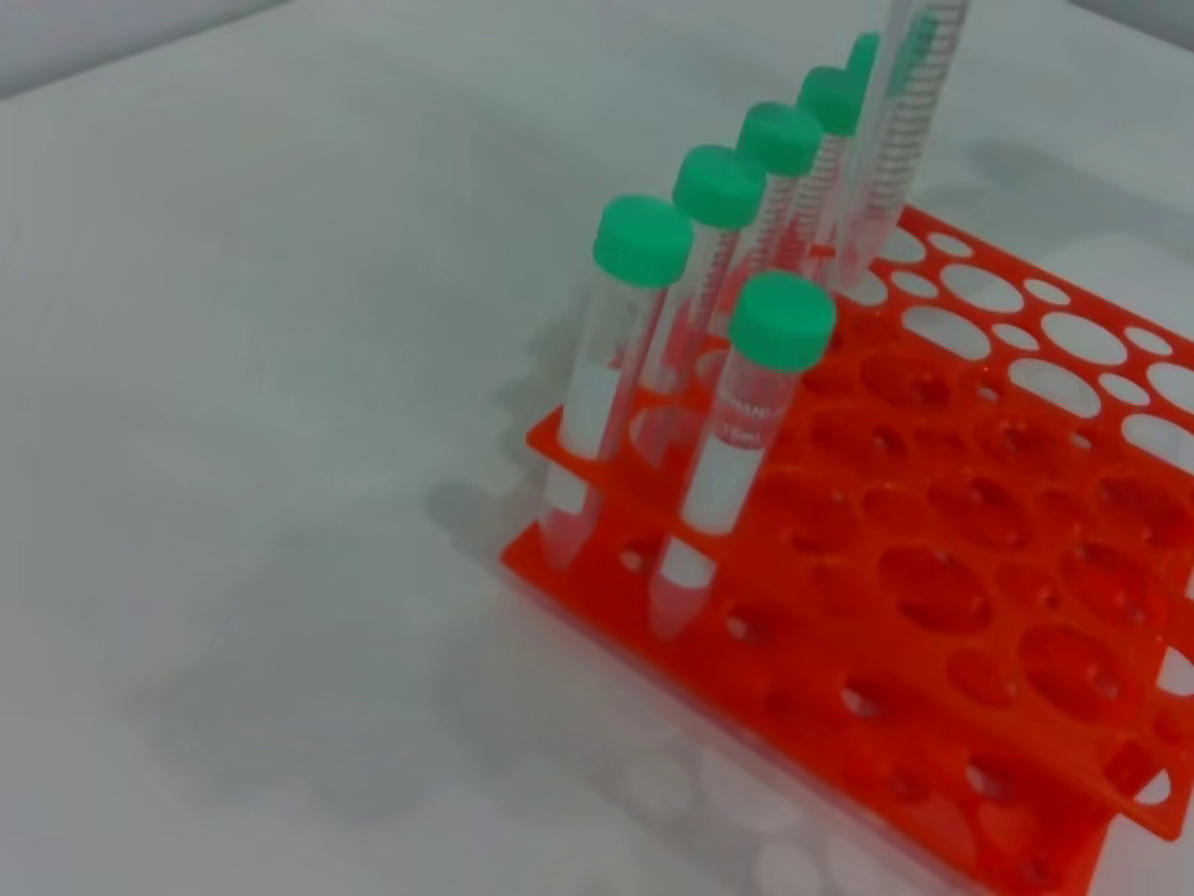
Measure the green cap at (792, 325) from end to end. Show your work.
Actual span ≈ 1.9 cm
Edge pixels: (738, 306), (829, 339)
Span in the image = √((829 − 738)² + (339 − 306)²) = 97 px
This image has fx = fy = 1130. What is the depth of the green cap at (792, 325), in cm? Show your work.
Distance from the camera = focal length × actual span / span in the image = 1130 × 1.9 / 97 = 22.1 cm
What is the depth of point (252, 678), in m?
0.279
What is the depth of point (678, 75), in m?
0.583
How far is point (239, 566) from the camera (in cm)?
30.2
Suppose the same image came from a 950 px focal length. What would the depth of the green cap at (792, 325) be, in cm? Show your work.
Distance from the camera = focal length × actual span / span in the image = 950 × 1.9 / 97 = 18.6 cm
